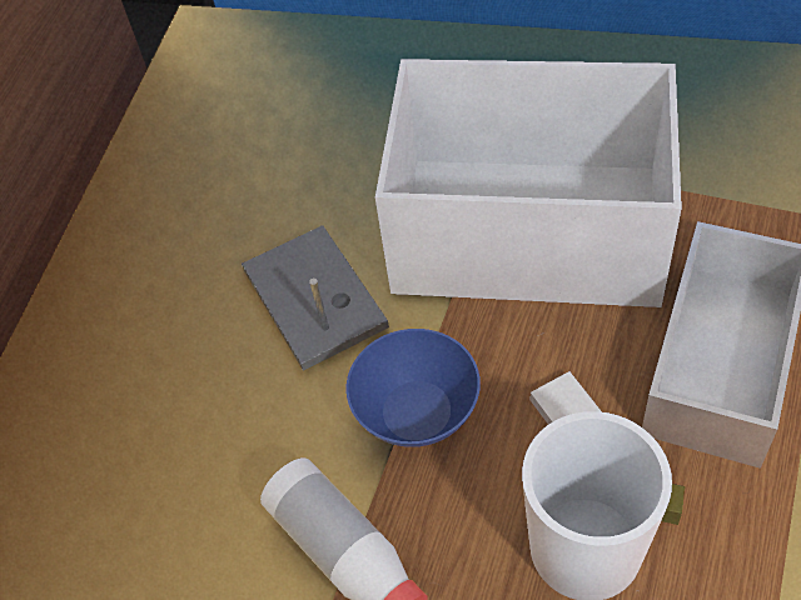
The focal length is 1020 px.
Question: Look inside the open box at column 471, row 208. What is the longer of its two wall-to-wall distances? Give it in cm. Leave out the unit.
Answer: 19.2

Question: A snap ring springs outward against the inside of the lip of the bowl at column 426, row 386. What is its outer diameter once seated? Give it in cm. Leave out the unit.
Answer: 8.7

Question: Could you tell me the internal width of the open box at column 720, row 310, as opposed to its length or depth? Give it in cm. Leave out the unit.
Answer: 7.1

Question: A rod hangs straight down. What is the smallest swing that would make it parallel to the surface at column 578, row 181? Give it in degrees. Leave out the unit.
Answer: 90

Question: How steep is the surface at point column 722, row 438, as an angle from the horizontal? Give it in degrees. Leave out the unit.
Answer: 90

